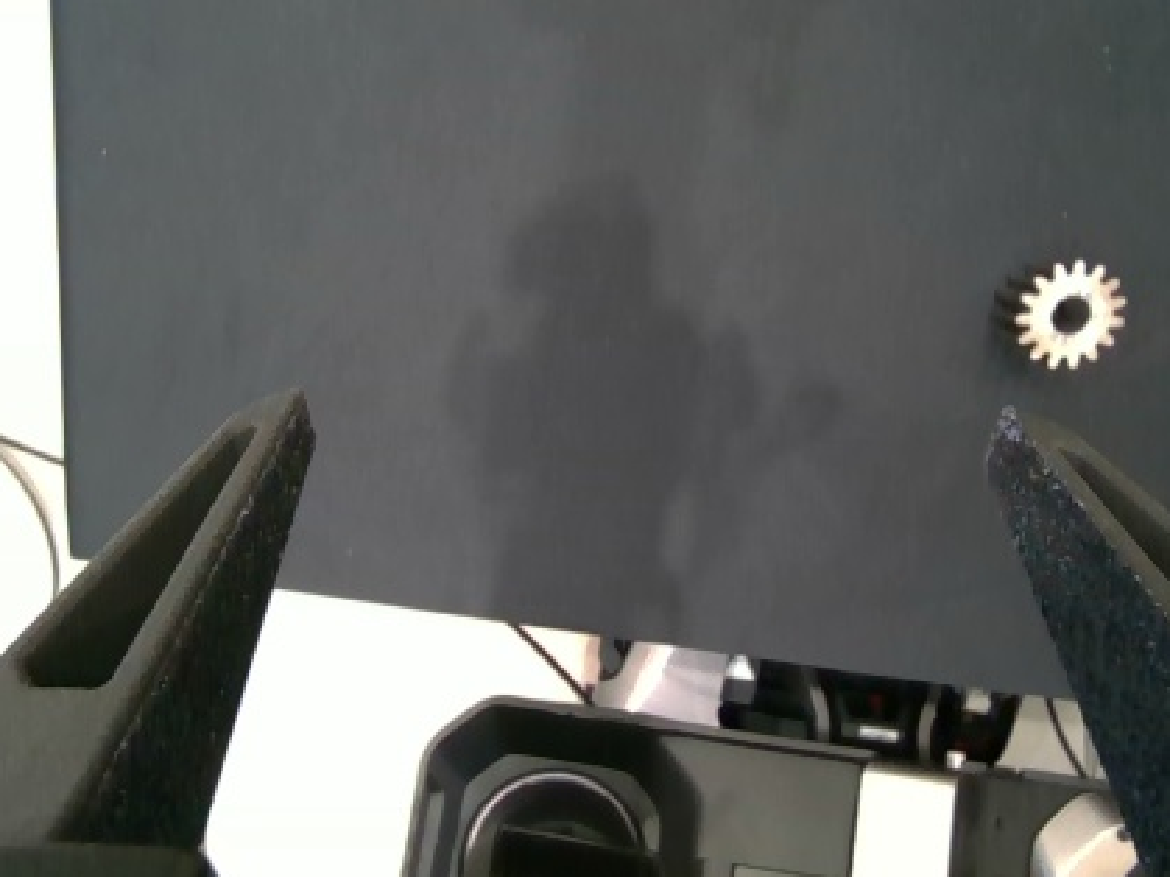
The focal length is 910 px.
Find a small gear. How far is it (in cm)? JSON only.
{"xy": [1062, 305], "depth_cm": 35.8}
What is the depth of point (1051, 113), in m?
0.35
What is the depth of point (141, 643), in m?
0.08
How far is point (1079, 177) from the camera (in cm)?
35.9
